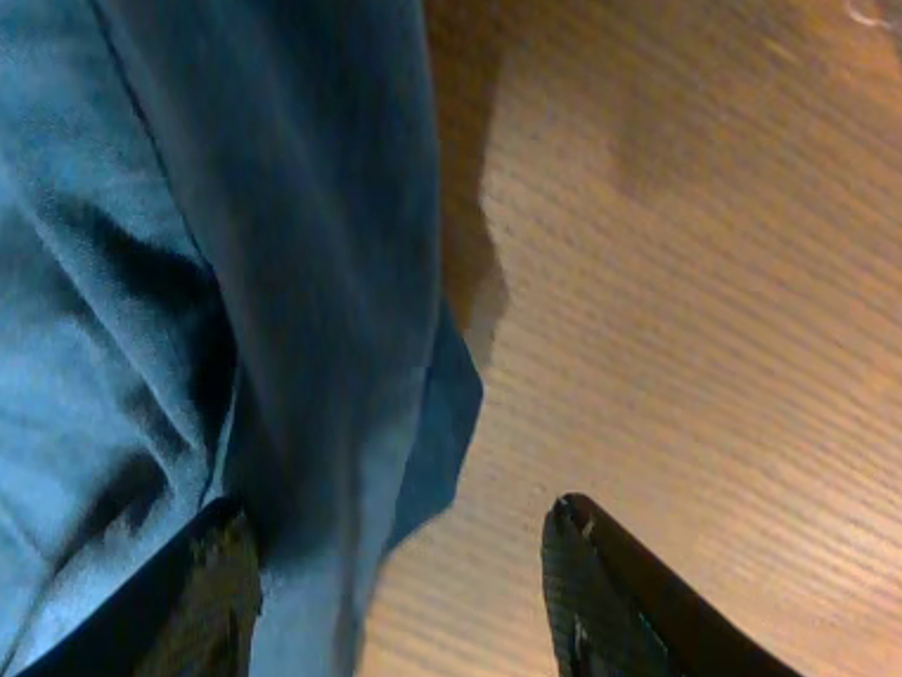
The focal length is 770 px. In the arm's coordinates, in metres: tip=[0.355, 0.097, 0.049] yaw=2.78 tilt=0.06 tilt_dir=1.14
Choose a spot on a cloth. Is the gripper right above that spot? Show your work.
Cloth: at (41, 308)
Going straight down, the gripper lands at: (397, 331)
Offset right in the picture ≈ -0.061 m
Offset up in the picture ≈ 0.004 m
Picture right, in the arm's axes = (cos(yaw), sin(yaw)) = (cos(2.78), sin(2.78)) = (-0.935, 0.354)
Picture up, in the arm's axes = (-sin(yaw), cos(yaw)) = (-0.354, -0.935)
Move = offset right * picture right + offset up * picture up = -0.061 * (-0.935, 0.354) + 0.004 * (-0.354, -0.935) = (0.056, -0.025) m
New position = tip + move = (0.355, 0.097) + (0.056, -0.025) = (0.411, 0.072) m
Distance to move = sqrt(0.056^2 + (-0.025)^2) = 0.061 m
Lined up (within 0.02 m)? 0.061 >= 0.02, so no
